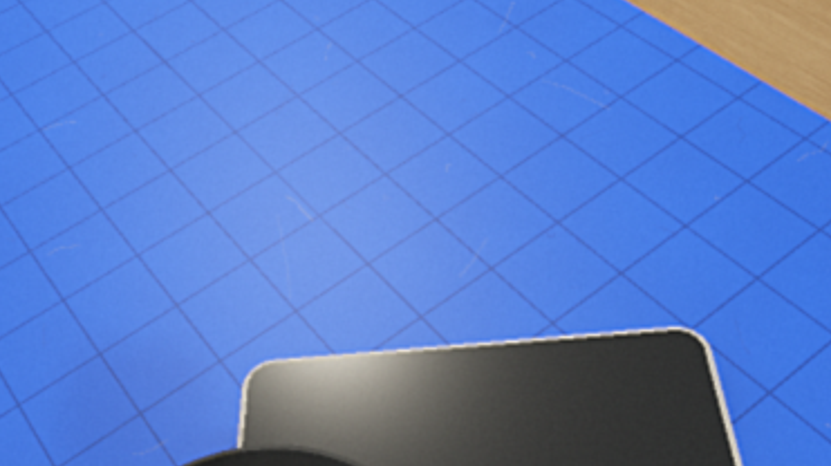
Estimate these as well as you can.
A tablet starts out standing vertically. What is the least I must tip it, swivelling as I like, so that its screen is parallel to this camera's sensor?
roughly 49°
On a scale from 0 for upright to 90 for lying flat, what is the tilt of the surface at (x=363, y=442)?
roughly 90°
